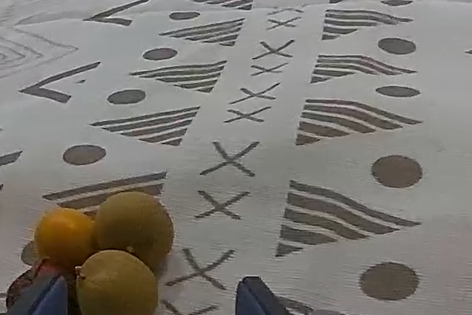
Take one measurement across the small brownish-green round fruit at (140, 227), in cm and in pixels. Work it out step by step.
True size ≈ 2.7 cm
Opposite edges: (97, 211), (172, 240)
Size in pixels = √((172 - 97)² + (240 - 211)²) = 80 px
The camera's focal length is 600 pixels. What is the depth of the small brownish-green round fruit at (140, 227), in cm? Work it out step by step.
Distance from the camera = focal length · true size / size in pixels = 600 · 2.7 / 80 = 20.2 cm
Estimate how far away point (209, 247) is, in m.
0.207
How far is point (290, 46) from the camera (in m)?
0.300
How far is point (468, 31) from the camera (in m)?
0.273
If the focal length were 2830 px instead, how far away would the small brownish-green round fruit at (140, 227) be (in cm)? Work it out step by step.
Distance from the camera = focal length · true size / size in pixels = 2830 · 2.7 / 80 = 95.5 cm
